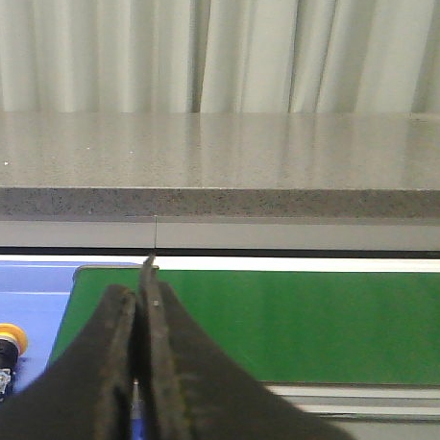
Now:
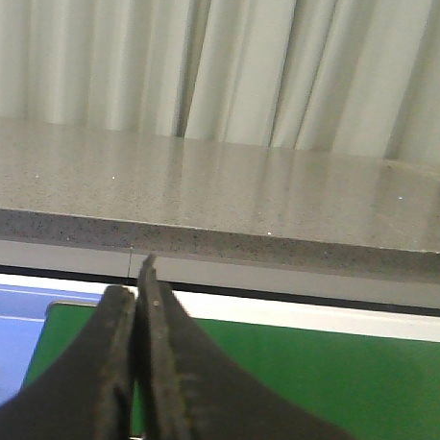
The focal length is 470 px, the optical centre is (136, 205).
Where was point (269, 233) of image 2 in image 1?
[298, 187]
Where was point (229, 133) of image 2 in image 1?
[244, 105]
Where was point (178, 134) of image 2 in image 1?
[193, 111]
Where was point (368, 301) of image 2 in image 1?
[410, 249]
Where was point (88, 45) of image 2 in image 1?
[94, 29]
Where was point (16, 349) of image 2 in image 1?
[47, 321]
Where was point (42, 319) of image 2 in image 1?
[68, 290]
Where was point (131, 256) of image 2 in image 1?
[155, 224]
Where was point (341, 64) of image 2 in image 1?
[356, 19]
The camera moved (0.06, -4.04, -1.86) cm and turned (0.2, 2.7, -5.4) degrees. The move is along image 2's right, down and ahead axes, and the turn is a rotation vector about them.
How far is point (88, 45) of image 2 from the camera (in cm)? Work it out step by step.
In image 1: (94, 29)
Lens distortion: small
Corrected for the turn = (94, 29) rotated by (-0.2, -2.7, 5.4) degrees = (88, 26)
Parallax in y = 26 - 45 = -19 px
Pixels from centre = 26 - 205 = -179 px
Depth = (focal length * move down - pixels from centre * move ahead) / parallax = (470 * (-4.04) - (-179) * (-1.86)) / (-19) = (-1898.8 - 332.94) / (-19) = -2231.74 / (-19) = 117.5 cm
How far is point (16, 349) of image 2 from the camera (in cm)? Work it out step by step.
In image 1: (47, 321)
Lens distortion: small
Corrected for the turn = (47, 321) rotated by (-0.2, -2.7, 5.4) degrees = (13, 314)
Parallax in y = 314 - 349 = -35 px
Pixels from centre = 314 - 205 = 109 px
Depth = (focal length * move down - pixels from centre * move ahead) / parallax = (470 * (-4.04) - 109 * (-1.86)) / (-35) = (-1898.8 - (-202.74)) / (-35) = -1696.06 / (-35) = 48.5 cm
